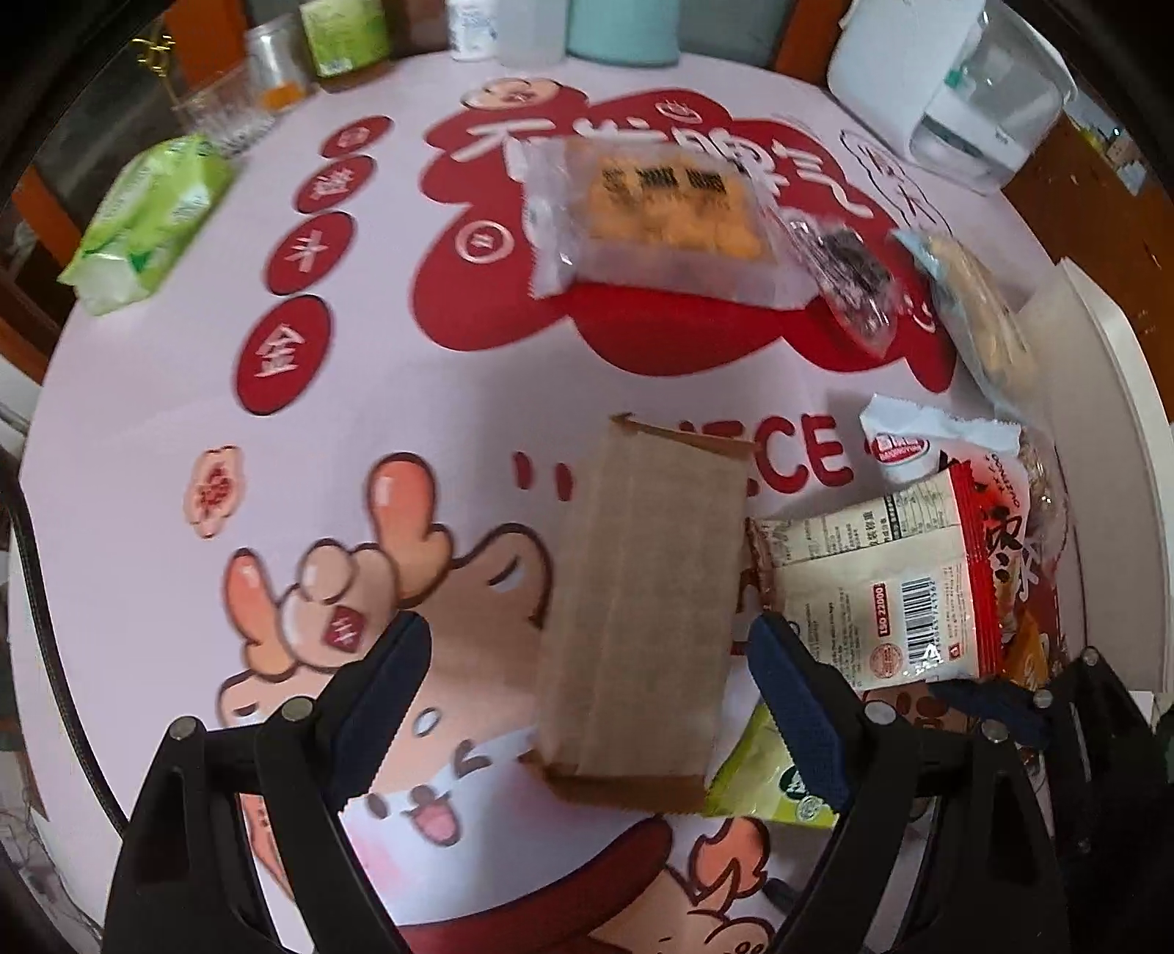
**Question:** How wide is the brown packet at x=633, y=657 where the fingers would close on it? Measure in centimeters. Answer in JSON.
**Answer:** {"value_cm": 5.6}

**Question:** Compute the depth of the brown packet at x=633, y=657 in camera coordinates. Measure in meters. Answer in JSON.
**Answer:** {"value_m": 0.128}

